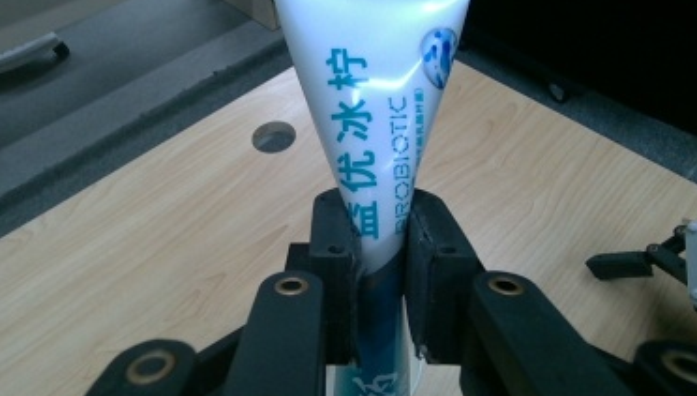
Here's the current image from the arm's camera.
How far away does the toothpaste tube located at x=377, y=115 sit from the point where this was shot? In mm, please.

79

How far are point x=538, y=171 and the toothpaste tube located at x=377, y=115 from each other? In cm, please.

37.8

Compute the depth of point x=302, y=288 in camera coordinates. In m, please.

0.071

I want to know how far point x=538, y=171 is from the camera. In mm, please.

409

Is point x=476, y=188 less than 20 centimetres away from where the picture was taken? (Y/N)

N

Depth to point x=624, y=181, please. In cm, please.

39.8

